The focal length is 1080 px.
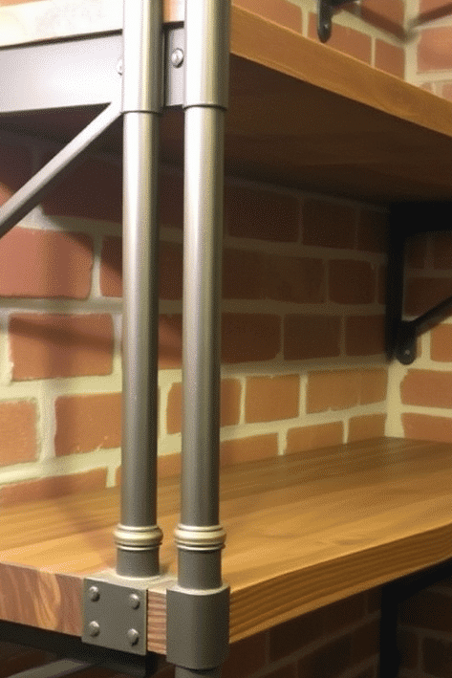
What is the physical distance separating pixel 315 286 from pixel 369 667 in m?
0.64

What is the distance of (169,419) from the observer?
1.28 metres

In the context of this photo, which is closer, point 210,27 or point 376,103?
point 210,27

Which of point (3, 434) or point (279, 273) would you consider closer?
point (3, 434)

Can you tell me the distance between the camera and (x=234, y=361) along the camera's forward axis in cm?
141

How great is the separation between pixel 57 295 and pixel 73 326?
0.13ft

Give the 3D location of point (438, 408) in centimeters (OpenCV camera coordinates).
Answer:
(34, 11, 176)

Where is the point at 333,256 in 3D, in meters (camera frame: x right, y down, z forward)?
(0.16, -0.12, 1.63)

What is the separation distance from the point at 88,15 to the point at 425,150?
1.69ft

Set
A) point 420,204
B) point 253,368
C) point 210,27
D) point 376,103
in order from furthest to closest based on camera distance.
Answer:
point 420,204, point 253,368, point 376,103, point 210,27

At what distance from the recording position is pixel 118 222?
1.19 meters

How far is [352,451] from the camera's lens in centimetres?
157

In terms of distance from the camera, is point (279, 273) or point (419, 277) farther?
point (419, 277)

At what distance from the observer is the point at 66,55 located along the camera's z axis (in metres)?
0.81

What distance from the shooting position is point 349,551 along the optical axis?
0.90 metres

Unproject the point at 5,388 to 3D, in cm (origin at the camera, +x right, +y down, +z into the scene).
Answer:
(-22, 5, 106)

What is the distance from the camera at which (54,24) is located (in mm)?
807

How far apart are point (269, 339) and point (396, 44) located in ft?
1.92

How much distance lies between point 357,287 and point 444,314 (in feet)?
0.53

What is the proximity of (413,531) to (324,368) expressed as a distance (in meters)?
0.63

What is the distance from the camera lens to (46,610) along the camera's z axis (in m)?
0.79

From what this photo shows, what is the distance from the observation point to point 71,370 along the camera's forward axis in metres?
1.13

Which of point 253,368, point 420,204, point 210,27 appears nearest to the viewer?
point 210,27
